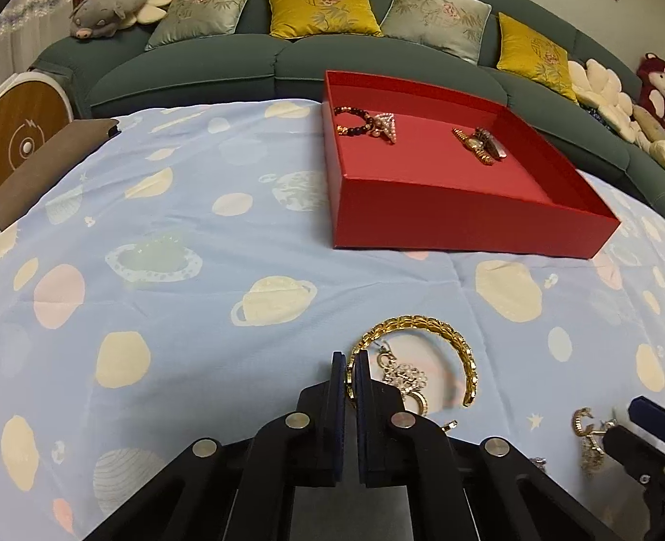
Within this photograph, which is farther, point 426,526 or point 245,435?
point 245,435

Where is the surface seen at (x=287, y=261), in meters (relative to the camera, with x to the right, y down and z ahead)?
(-0.026, -0.005, 0.170)

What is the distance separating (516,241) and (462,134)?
198 millimetres

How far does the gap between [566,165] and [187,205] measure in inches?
13.46

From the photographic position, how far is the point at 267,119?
0.290 m

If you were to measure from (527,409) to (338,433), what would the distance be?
0.112 m

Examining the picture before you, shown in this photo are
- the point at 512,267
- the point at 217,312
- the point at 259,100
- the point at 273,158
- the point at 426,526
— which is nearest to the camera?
the point at 426,526

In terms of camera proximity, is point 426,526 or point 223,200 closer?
point 426,526

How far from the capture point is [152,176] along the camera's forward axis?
21.7 centimetres

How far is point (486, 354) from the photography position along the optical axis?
5.54 inches

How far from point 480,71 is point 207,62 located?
865mm

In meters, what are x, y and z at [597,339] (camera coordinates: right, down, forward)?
(0.190, 0.047, 0.148)

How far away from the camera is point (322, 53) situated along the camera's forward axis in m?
0.700

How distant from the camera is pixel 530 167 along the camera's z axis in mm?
276

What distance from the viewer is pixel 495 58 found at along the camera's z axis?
0.944 metres

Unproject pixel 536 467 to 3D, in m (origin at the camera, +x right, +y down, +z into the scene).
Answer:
(0.050, 0.049, 0.050)

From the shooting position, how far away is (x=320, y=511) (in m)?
0.090

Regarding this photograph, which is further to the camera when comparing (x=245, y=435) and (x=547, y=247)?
(x=547, y=247)

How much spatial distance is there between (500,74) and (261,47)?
847mm

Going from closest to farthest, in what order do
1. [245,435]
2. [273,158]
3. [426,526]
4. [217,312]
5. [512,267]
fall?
1. [426,526]
2. [245,435]
3. [217,312]
4. [512,267]
5. [273,158]

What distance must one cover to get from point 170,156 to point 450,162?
0.270m

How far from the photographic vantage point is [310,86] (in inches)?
28.51

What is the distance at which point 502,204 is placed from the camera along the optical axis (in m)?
0.156
